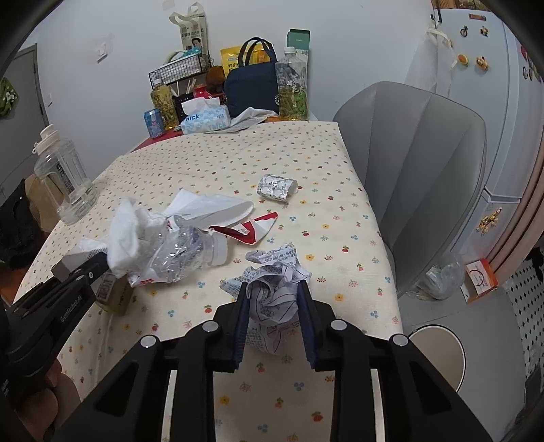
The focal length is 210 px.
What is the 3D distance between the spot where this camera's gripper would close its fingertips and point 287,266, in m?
0.018

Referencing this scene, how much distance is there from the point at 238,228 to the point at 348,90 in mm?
968

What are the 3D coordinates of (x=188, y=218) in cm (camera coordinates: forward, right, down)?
(18.6, -7.8, -1.4)

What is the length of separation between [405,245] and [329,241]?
401 mm

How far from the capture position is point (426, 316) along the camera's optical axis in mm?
766

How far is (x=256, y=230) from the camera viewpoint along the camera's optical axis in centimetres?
22.6

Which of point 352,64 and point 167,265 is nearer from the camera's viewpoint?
point 167,265

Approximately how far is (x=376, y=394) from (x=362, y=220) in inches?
7.41

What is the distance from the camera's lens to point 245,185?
305 mm

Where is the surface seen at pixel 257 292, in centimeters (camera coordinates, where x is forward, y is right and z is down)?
(12.2, -0.8, 3.6)

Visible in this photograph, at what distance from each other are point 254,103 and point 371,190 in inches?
18.07

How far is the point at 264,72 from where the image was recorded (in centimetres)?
50.1

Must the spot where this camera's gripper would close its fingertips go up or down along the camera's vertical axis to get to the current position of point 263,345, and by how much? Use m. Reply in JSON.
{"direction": "down", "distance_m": 0.038}

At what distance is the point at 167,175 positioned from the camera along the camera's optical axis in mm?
361

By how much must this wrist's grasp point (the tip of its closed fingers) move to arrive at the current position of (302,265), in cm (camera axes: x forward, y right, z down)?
(6.8, 2.8, -0.6)

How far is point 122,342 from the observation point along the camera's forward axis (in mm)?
144

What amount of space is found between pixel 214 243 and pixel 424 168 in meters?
0.512

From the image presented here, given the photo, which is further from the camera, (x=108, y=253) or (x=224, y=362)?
(x=108, y=253)

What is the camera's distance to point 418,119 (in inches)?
15.53

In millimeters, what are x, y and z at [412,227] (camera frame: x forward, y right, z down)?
(454, 366, -16)

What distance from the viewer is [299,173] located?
31.8 centimetres

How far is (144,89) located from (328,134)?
0.989 meters

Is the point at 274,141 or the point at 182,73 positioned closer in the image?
the point at 274,141

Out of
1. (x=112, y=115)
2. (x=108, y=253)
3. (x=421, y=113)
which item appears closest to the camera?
(x=108, y=253)

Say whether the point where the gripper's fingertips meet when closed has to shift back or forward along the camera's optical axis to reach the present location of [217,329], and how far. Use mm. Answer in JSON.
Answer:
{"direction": "back", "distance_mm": 55}

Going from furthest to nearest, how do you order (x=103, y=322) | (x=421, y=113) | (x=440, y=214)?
(x=421, y=113) → (x=440, y=214) → (x=103, y=322)

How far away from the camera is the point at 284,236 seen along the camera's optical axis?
22.6 cm
